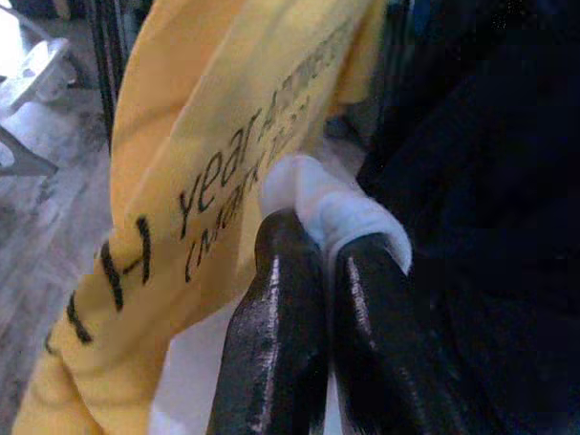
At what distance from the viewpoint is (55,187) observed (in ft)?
2.99

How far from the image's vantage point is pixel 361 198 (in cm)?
8.3

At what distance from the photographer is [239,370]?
0.06m

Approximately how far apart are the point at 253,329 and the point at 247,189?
92mm

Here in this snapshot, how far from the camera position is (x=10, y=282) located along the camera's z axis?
76.3 cm

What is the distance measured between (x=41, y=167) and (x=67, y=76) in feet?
0.88

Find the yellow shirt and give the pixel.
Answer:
[226,126]

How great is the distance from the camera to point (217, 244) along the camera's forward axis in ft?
0.44

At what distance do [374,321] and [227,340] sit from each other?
0.94 inches

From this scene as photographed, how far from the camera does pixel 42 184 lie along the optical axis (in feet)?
2.98

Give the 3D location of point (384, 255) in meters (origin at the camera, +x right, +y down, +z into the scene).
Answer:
(0.017, 0.007, 0.071)

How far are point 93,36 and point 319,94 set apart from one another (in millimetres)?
508

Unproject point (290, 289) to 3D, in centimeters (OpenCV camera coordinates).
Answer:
(0.0, 1.2, 6.4)

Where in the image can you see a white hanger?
(325, 207)

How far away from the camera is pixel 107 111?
62.4 cm

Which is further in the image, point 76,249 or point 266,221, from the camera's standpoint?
point 76,249

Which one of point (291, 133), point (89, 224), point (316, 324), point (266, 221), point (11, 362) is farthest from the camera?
point (89, 224)

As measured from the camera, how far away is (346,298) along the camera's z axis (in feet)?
0.22
